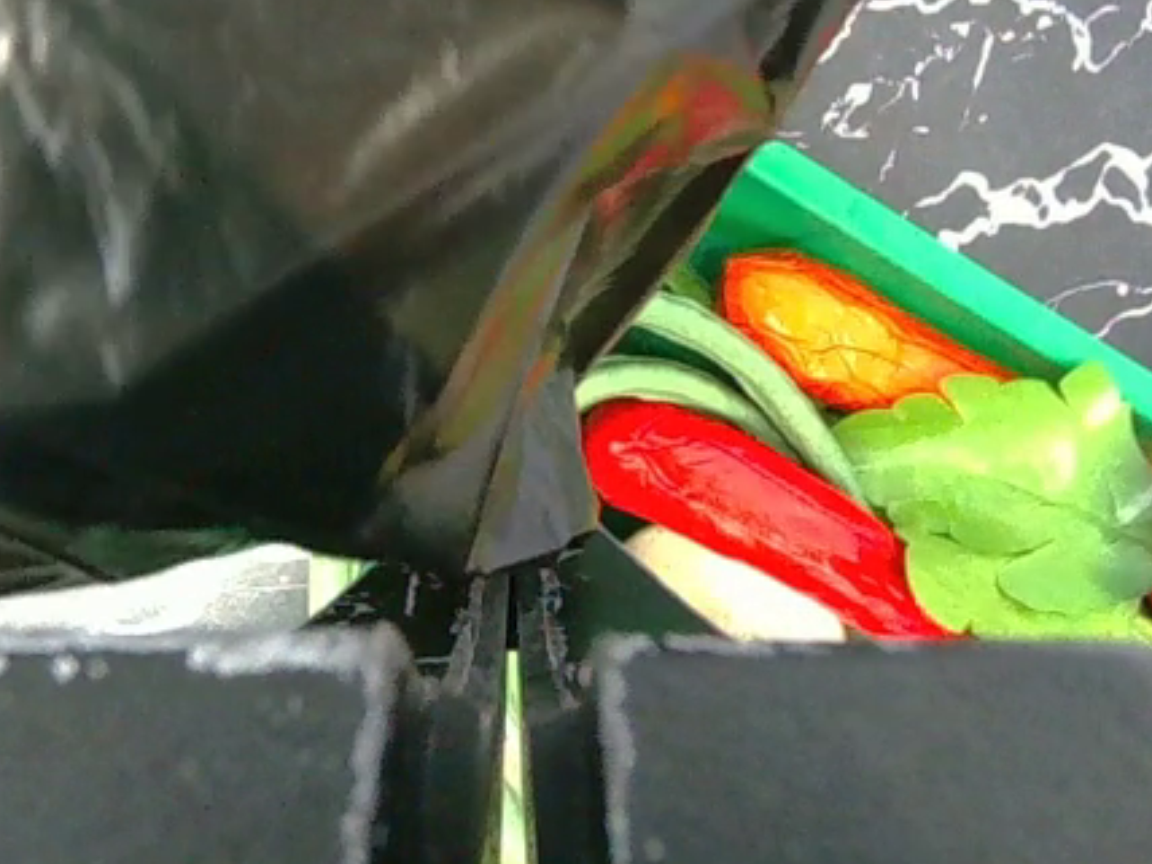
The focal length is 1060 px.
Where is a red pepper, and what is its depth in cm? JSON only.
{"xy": [674, 466], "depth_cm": 26.6}
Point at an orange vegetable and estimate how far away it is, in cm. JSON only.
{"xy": [849, 345], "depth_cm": 27.8}
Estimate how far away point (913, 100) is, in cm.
33.6
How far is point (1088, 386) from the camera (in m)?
0.272
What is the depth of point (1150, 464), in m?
0.279
